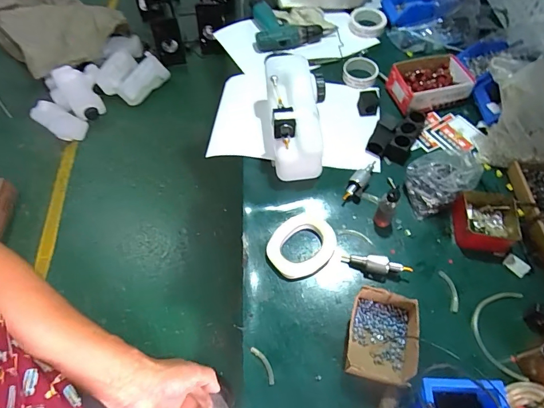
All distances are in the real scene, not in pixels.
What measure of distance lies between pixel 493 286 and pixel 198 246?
1.09 m

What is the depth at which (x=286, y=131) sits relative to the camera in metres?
0.75

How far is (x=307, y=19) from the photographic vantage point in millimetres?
1123

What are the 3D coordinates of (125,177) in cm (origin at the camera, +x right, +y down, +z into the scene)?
(-64.9, -11.7, 170.4)

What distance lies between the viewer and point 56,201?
1.60m

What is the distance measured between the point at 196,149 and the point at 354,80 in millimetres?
905

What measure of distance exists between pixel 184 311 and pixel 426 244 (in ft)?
3.21

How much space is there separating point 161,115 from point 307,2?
955 millimetres

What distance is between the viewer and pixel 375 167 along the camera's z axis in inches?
33.07

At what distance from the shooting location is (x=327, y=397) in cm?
60.4

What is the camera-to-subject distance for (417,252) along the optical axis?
73.0cm

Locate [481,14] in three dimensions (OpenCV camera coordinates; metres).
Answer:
(0.604, -0.547, 1.083)

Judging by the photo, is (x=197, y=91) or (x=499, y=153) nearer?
(x=499, y=153)

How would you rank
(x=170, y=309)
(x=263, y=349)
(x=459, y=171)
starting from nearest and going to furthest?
(x=263, y=349) → (x=459, y=171) → (x=170, y=309)

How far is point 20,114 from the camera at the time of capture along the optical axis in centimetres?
177.3

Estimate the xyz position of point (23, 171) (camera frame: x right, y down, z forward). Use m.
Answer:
(-1.146, -0.151, 1.786)

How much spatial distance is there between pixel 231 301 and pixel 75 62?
140.8 cm

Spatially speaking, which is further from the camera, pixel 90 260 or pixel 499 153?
pixel 90 260

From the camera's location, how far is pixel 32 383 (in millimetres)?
329

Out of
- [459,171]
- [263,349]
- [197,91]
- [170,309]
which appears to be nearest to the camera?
[263,349]

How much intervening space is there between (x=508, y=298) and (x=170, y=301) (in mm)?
1137

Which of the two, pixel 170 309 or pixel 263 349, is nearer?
pixel 263 349

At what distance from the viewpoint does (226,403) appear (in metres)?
1.16
